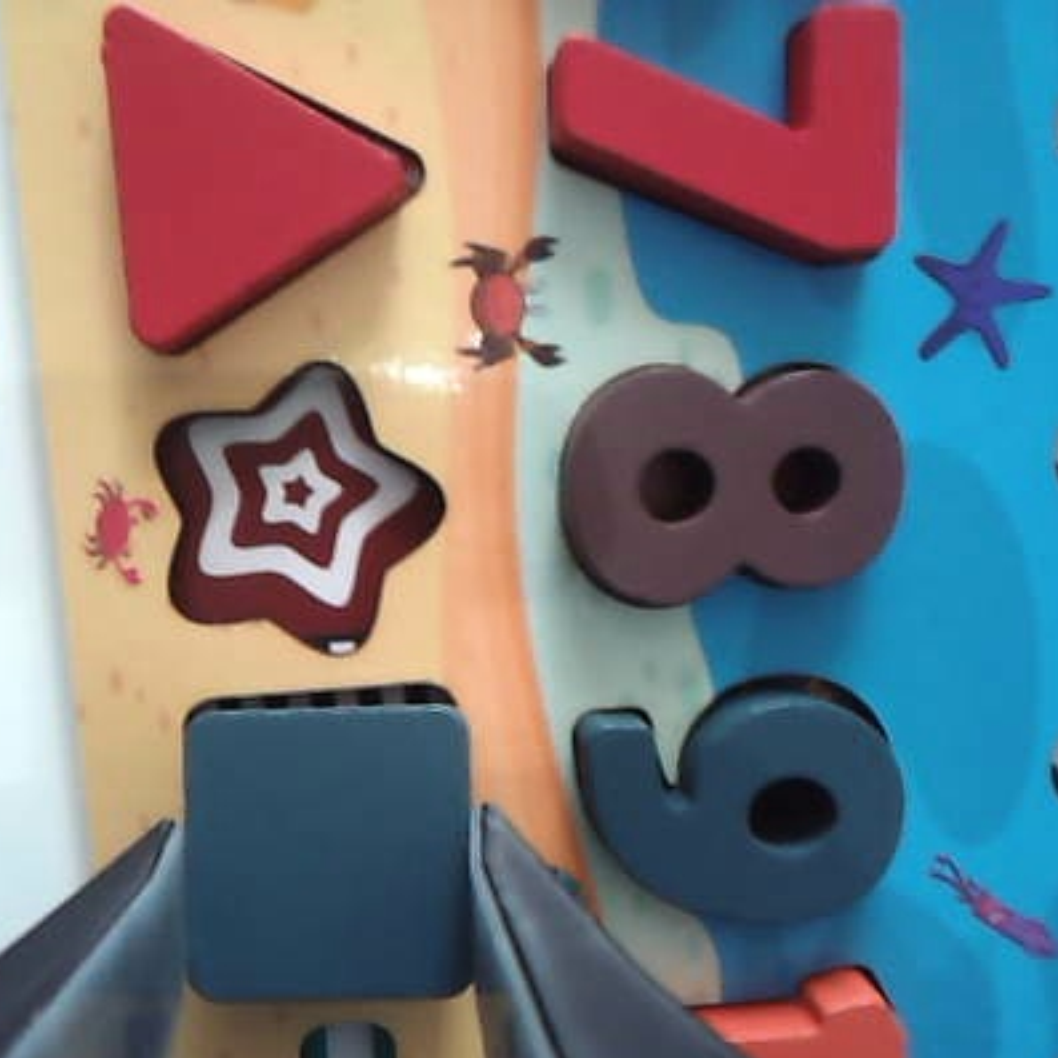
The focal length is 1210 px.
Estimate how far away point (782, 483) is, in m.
0.143
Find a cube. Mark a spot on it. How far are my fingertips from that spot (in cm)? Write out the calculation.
Where the fingertips would meet: at (326, 851), depth ≈ 13.7 cm
Cube: at (326, 851), depth ≈ 13.1 cm
Ahead = object depth - fingertip depth = 13.1 - 13.7 = -0.6 cm
Right of the fingertips ≈ 0.0 cm
Down from the fingertips ≈ -0.1 cm
Distance = √(ahead² + right² + down²) = √((-0.6)² + 0.0² + (-0.1)²) = 0.6 cm
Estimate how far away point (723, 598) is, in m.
0.147
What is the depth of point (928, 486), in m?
0.146
